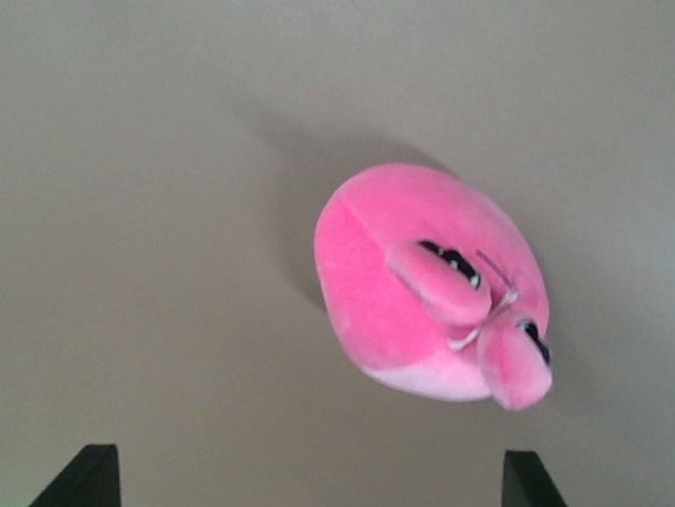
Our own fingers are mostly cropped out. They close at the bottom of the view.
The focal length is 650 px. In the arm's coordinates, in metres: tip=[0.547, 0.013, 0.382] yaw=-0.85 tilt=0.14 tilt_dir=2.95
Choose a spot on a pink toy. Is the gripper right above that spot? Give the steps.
Pink toy: pixel (427, 271)
Spot straight below the gripper: (378, 281)
Offset right in the picture ≈ 0.029 m
Offset up in the picture ≈ 0.016 m
Picture right, in the arm's axes = (cos(yaw), sin(yaw)) = (cos(-0.85), sin(-0.85)) = (0.660, -0.751)
Picture up, in the arm's axes = (-sin(yaw), cos(yaw)) = (0.751, 0.660)
Move = offset right · picture right + offset up · picture up = 0.029 · (0.660, -0.751) + 0.016 · (0.751, 0.660) = (0.031, -0.011) m
Target = tip + move = (0.547, 0.013) + (0.031, -0.011) = (0.578, 0.002) m
Distance to move = √(0.031² + (-0.011)²) = 0.033 m
Lined up (within 0.02 m)? 0.033 ≥ 0.02, so no
